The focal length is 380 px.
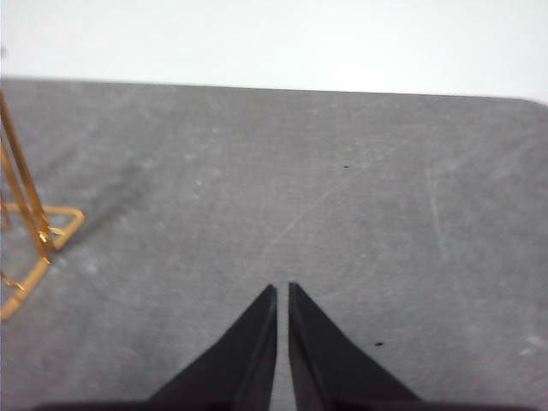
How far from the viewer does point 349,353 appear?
0.081m

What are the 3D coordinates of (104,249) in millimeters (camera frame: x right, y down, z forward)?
(-145, 37, 318)

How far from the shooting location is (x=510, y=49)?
0.621 metres

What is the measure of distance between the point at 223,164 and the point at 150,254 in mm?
164

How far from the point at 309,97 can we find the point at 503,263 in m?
0.440

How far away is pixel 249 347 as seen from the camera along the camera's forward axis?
8.4 cm

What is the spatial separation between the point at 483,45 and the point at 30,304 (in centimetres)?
69.1

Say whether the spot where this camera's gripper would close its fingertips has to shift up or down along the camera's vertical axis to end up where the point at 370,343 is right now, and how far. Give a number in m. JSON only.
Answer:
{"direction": "down", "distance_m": 0.060}

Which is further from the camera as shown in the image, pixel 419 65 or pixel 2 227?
pixel 419 65

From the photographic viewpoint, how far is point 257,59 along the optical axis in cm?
66.2

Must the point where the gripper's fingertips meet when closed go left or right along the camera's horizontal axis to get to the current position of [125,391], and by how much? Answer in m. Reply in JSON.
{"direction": "left", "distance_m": 0.088}

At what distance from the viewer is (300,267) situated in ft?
1.004

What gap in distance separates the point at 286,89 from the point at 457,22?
0.290 meters

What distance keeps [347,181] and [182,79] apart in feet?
1.368

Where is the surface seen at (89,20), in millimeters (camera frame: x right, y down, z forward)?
(-321, -308, 651)

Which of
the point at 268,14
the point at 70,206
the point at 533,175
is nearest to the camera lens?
the point at 70,206

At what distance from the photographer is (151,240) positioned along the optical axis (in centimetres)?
33.0

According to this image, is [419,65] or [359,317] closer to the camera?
[359,317]

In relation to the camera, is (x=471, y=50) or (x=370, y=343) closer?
(x=370, y=343)

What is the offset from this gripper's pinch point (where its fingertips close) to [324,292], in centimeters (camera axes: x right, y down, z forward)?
(3.1, 3.5, 16.1)

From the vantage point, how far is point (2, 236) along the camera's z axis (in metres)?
0.329

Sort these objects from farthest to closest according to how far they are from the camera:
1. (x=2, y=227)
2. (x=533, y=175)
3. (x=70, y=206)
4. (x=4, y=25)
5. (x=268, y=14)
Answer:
(x=4, y=25), (x=268, y=14), (x=533, y=175), (x=70, y=206), (x=2, y=227)

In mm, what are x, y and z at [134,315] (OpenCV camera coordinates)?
(-99, 75, 263)

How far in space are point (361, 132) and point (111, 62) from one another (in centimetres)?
46.2

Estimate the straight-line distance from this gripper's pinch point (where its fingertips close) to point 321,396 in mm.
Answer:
51

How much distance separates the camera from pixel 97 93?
2.114 ft

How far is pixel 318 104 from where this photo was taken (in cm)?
63.2
